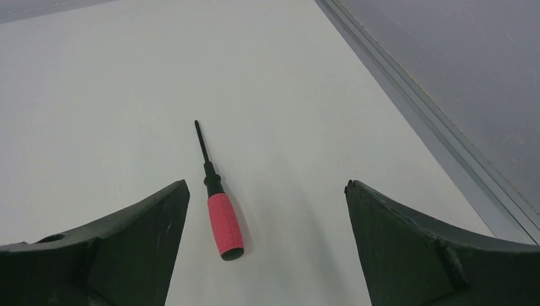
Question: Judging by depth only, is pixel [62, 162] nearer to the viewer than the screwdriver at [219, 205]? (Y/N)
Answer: N

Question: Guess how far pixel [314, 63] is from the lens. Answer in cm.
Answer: Maybe 36.0 cm.

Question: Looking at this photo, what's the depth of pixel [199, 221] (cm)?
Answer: Depth: 24.8 cm.

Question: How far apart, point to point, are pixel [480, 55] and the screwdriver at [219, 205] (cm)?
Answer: approx 28.9 cm

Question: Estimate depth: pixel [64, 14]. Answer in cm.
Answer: Approximately 46.2 cm.

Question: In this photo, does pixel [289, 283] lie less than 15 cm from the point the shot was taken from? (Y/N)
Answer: N

